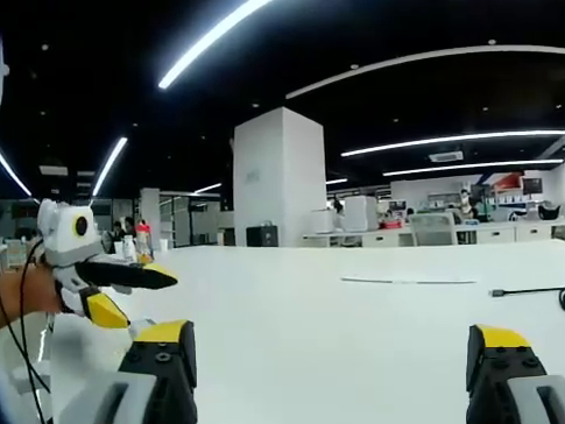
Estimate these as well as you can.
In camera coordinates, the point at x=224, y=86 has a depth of 2.85 m.
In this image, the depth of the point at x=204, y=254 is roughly 1.33 m.
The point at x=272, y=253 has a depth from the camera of 1.22 m.
